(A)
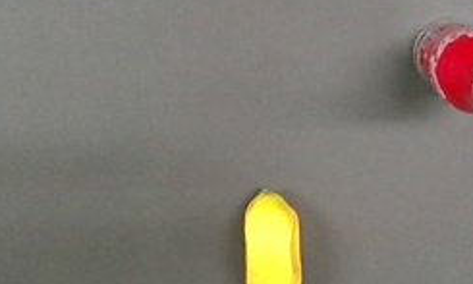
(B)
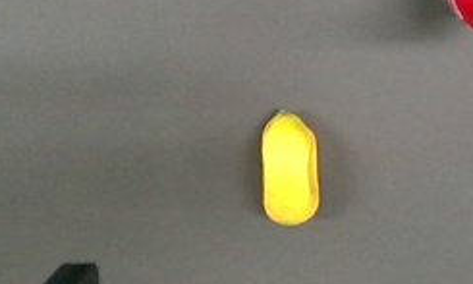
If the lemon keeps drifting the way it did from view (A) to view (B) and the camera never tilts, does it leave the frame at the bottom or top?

top

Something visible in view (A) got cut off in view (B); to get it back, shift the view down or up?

up

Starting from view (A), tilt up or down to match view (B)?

down

